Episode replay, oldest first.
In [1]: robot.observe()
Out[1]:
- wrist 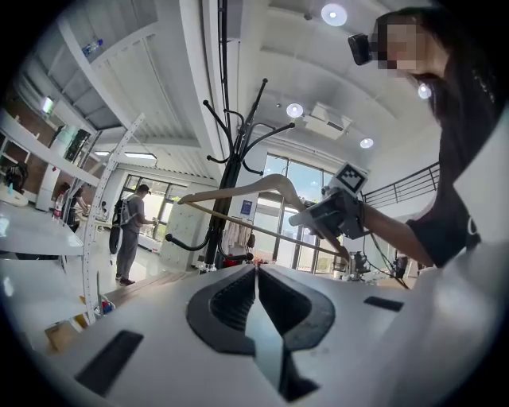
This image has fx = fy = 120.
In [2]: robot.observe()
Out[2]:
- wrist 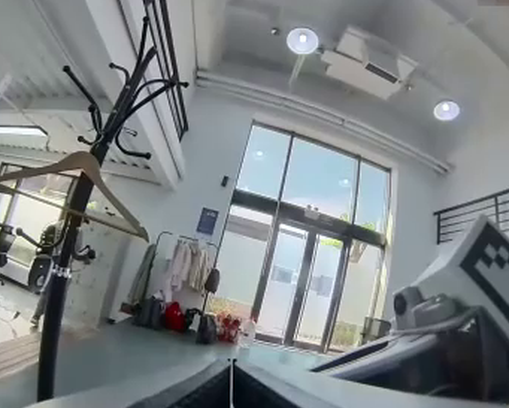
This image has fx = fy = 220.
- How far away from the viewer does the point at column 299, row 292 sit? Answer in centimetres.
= 422.6
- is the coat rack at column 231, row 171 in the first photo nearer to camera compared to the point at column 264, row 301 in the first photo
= no
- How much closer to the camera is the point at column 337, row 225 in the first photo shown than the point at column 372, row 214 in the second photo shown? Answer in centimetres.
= 480.4
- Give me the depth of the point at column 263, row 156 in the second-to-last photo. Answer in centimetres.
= 443.4
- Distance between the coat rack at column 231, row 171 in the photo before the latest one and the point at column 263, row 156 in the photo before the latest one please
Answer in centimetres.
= 439.6
